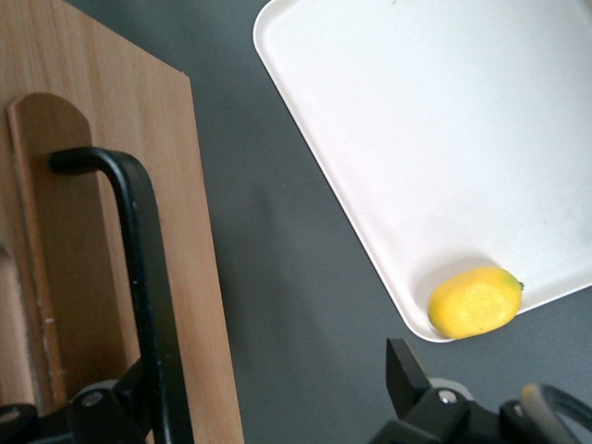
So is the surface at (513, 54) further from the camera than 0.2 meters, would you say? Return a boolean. true
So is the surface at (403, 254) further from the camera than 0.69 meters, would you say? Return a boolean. false
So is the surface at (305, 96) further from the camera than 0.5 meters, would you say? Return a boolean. false
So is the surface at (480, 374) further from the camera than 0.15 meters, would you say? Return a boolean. true
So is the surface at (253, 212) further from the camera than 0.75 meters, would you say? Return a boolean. false
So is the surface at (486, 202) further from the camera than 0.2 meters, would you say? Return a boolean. true
